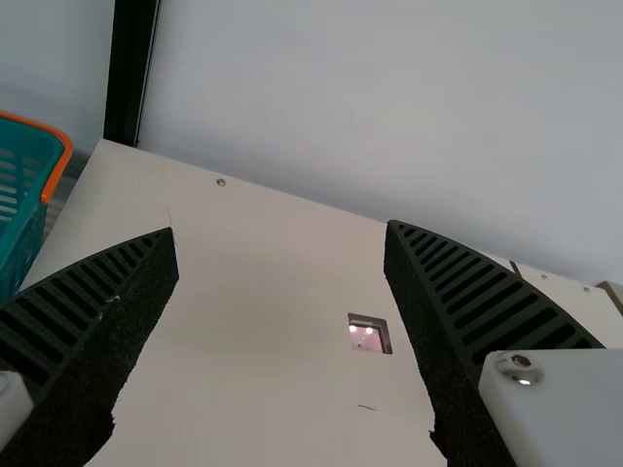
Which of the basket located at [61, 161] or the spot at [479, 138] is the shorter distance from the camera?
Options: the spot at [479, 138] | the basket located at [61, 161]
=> the basket located at [61, 161]
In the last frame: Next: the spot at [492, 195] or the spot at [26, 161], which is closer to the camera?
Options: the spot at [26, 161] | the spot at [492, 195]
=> the spot at [26, 161]
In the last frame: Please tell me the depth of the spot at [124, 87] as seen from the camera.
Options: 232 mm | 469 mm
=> 469 mm
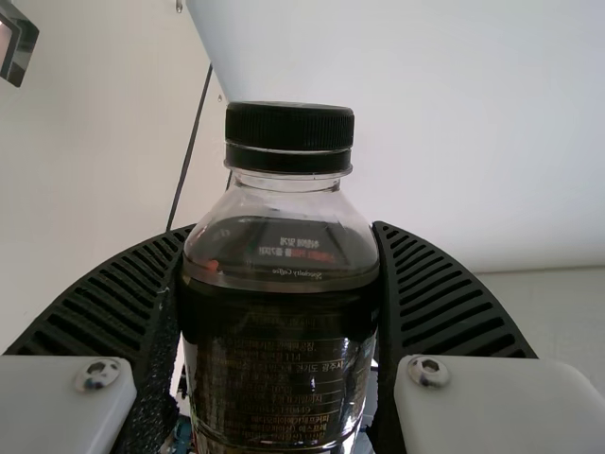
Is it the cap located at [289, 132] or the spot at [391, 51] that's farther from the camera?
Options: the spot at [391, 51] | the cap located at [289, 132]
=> the spot at [391, 51]
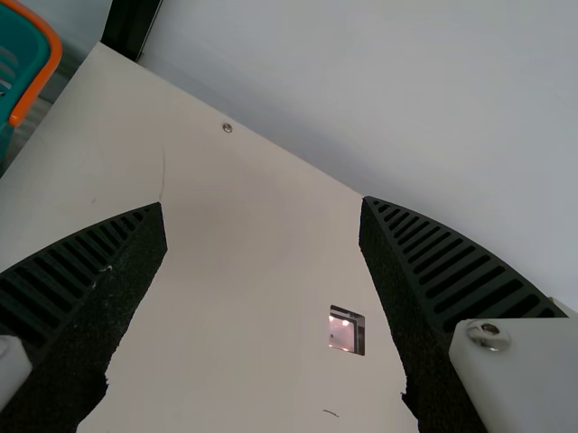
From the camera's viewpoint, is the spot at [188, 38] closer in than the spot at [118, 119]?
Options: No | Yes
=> No
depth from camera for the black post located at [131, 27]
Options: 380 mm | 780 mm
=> 380 mm
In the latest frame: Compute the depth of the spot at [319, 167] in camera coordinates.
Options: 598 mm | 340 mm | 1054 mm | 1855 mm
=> 598 mm
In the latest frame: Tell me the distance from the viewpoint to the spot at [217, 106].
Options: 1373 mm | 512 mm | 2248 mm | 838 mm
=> 512 mm
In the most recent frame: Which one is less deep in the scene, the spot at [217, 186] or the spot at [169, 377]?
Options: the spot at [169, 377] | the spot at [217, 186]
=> the spot at [169, 377]
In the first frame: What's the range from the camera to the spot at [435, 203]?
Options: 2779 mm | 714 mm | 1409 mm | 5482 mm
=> 714 mm
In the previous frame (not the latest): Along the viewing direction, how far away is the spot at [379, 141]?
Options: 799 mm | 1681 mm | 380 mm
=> 799 mm
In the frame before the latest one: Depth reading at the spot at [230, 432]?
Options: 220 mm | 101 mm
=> 101 mm
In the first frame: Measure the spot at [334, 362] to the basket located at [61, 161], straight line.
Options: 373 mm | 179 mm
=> 373 mm
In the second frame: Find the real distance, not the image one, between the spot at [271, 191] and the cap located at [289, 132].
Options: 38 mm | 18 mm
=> 18 mm
